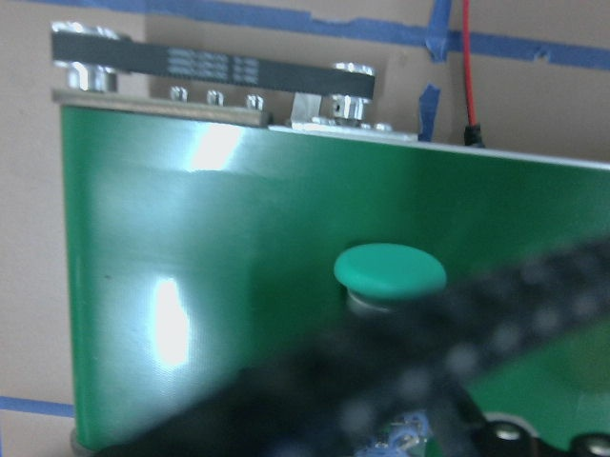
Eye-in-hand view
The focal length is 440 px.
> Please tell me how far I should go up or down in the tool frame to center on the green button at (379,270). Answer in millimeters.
42 millimeters up
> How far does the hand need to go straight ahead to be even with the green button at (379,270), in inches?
0.3 inches
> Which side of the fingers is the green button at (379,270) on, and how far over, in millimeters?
14 millimeters to the right
